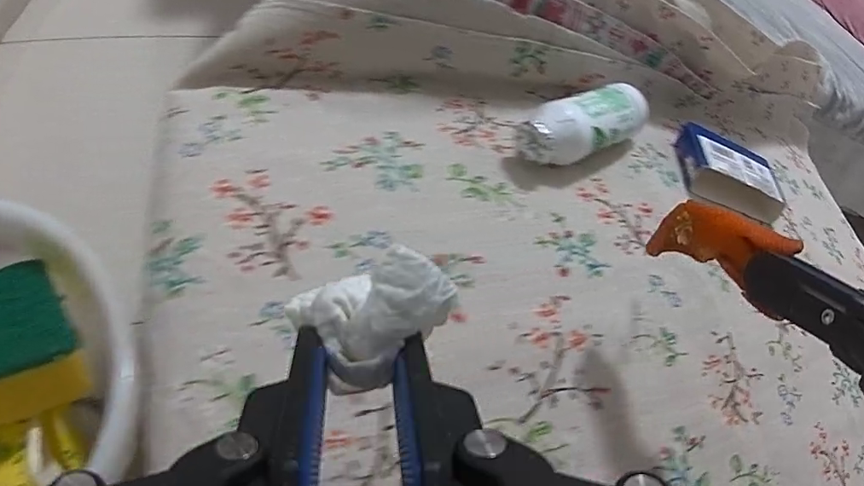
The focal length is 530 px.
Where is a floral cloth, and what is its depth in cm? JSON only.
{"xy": [348, 124], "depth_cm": 28.6}
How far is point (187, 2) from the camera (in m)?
0.993
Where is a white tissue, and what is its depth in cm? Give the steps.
Position in the image: (362, 320)
Opposite edges: (327, 349), (443, 273)
Size in pixels = √((443 − 327)² + (349 − 273)²) = 139 px
Real size ≈ 3.0 cm
Distance = focal length × real size ÷ size in pixels = 530 × 3.0 ÷ 139 = 11.4 cm
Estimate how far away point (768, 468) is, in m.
0.181
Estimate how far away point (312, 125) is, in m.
0.279
